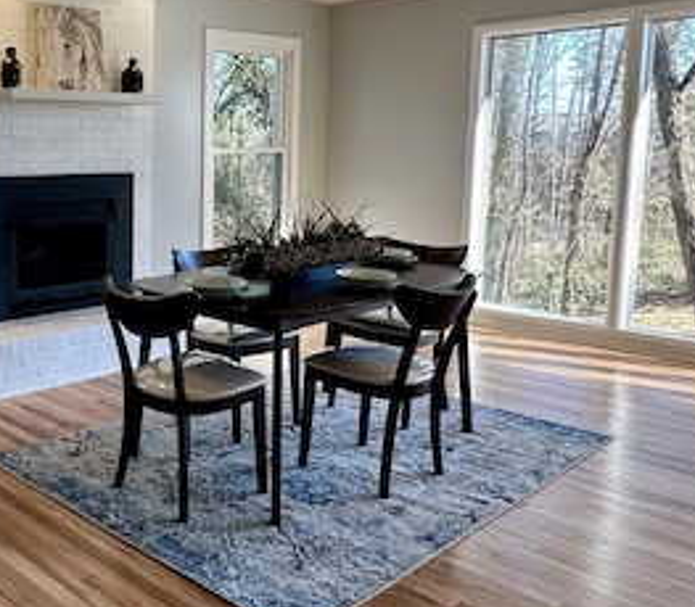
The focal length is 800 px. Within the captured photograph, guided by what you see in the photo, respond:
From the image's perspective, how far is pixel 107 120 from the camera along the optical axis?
4954 millimetres

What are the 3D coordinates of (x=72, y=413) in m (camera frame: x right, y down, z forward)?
(-1.45, 0.57, 4.08)

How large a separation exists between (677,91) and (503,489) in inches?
126

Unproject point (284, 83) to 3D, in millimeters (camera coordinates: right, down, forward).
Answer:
(-545, -1830, 6509)

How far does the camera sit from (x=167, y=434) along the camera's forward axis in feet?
12.6

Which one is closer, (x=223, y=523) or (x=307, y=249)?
(x=223, y=523)

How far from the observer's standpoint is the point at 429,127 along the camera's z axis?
6.35m

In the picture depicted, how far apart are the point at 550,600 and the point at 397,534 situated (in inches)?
22.0

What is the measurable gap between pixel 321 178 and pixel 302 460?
3.84 metres

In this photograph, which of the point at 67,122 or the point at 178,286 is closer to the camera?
the point at 178,286

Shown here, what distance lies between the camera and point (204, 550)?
111 inches

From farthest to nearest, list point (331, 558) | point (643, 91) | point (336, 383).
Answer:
point (643, 91), point (336, 383), point (331, 558)

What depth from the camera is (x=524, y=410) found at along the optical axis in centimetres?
449

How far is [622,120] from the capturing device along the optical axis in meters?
5.56

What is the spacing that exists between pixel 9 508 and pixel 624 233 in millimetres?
4263

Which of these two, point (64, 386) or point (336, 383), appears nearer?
point (336, 383)

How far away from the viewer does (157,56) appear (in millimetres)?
5362

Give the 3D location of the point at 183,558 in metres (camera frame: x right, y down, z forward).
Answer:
(-0.58, 0.87, 2.77)

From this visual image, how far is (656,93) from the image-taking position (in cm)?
545

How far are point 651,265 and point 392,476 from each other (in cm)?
296

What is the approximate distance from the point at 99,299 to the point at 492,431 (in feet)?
8.31

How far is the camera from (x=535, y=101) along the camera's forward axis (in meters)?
5.93

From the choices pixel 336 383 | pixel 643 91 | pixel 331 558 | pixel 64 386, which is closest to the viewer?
pixel 331 558
